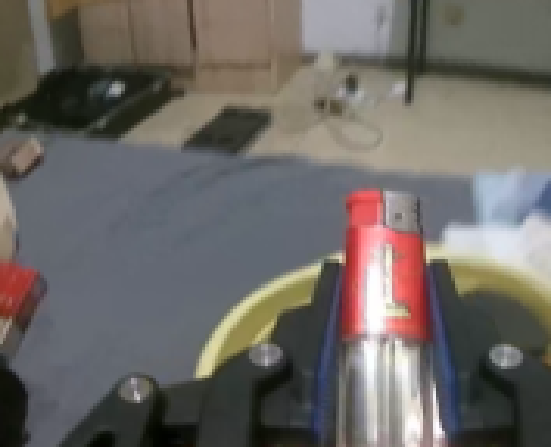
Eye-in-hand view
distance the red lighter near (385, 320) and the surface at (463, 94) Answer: Straight line: 178.6 centimeters.
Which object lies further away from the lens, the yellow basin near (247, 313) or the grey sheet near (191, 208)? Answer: The grey sheet.
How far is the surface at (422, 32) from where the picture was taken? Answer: Close to 170.5 centimeters.
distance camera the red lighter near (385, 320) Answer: Somewhere near 10.0 centimeters.
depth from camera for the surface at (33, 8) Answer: That's 164.0 centimeters.
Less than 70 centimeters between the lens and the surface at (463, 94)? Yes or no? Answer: no
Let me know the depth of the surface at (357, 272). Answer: It's roughly 11.0 centimeters from the lens.
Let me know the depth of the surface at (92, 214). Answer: About 42.1 centimeters.
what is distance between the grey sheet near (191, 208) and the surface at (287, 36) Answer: Looks like 156.4 centimeters.
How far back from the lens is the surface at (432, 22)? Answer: Somewhere near 168.1 centimeters.
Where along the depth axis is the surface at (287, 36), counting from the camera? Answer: Roughly 176.3 centimeters.
